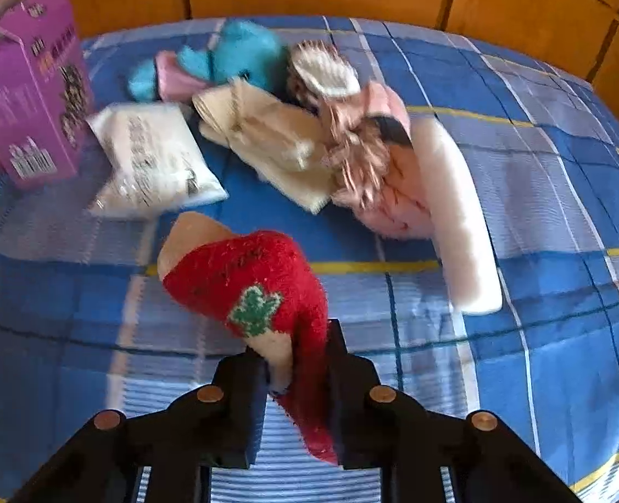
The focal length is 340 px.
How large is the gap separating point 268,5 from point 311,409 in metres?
0.489

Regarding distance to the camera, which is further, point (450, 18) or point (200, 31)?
point (450, 18)

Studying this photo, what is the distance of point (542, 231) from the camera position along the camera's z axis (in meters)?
0.214

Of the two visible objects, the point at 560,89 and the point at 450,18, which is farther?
the point at 450,18

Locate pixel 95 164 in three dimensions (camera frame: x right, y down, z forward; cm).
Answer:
(-16.2, -6.5, 21.4)

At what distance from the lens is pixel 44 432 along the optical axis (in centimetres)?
11.5

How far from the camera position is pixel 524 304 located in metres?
0.180

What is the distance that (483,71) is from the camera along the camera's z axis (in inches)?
13.32

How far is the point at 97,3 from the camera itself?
0.319 m

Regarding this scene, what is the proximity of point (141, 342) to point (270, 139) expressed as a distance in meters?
0.124

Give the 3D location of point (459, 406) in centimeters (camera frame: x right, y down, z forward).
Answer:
(7.7, 7.9, 14.8)

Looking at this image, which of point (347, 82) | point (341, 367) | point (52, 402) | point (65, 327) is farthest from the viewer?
point (347, 82)

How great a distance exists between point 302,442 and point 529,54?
2.196 feet

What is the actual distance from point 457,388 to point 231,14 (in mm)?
506

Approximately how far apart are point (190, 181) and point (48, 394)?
0.487 feet

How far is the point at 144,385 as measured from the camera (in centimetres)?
14.0

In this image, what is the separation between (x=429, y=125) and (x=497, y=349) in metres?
0.128

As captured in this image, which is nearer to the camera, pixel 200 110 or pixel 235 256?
pixel 235 256

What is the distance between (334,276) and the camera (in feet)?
0.598

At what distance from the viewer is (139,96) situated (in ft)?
0.808

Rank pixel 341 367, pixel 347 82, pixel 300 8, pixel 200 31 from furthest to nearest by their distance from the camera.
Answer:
pixel 300 8 → pixel 200 31 → pixel 347 82 → pixel 341 367

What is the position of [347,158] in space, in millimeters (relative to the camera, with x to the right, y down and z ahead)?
(19, -47, 166)

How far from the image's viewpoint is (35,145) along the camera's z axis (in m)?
0.168
